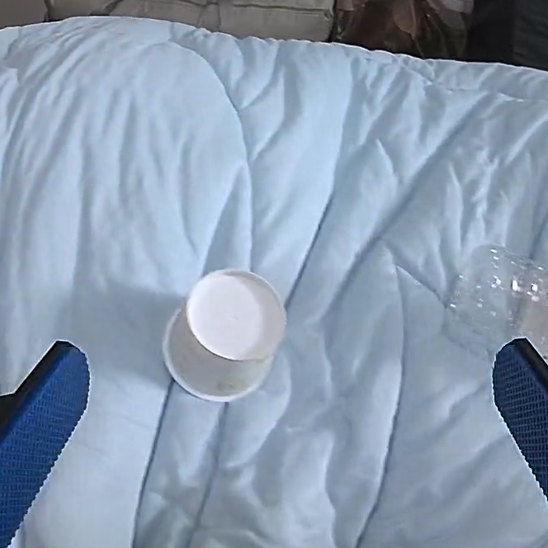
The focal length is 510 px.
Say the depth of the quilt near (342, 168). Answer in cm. 42.4 cm
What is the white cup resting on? The white cup is resting on a light blue quilt.
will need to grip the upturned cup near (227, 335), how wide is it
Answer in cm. 5.2 cm
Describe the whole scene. A white cup sits upside down on a wrinkled, light blue quilt, with a clear plastic item off to the right. Two blue textured gripper fingers reach in from the left and right edges. Some darker and beige items are partly visible along the top.
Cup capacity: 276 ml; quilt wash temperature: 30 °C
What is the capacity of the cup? 276 ml
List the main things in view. White cup, light blue quilt, clear plastic item, two blue gripper fingers
